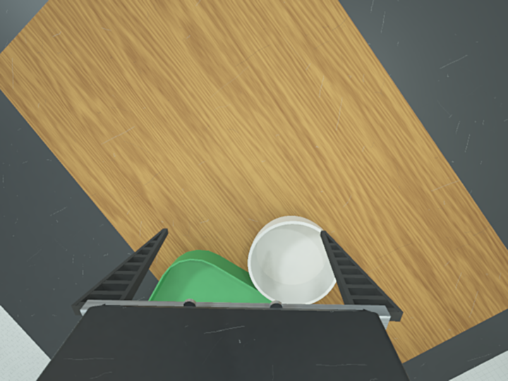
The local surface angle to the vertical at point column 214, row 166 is 90°.
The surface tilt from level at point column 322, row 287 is 87°.
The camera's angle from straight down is 11°.
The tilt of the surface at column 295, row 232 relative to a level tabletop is 0°.
